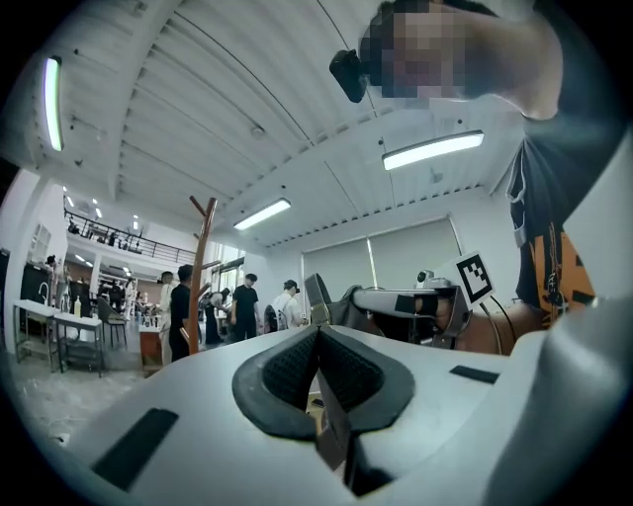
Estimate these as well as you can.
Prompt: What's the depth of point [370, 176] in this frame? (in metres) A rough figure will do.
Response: It's about 1.97 m away.

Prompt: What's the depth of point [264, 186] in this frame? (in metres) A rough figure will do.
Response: It's about 1.97 m away.

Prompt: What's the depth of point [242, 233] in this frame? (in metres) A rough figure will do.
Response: It's about 3.50 m away.

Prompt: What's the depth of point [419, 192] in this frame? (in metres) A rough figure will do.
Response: It's about 2.27 m away.

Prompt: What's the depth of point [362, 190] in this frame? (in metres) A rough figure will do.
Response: It's about 2.27 m away.

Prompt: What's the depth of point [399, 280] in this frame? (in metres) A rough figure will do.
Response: It's about 2.73 m away.

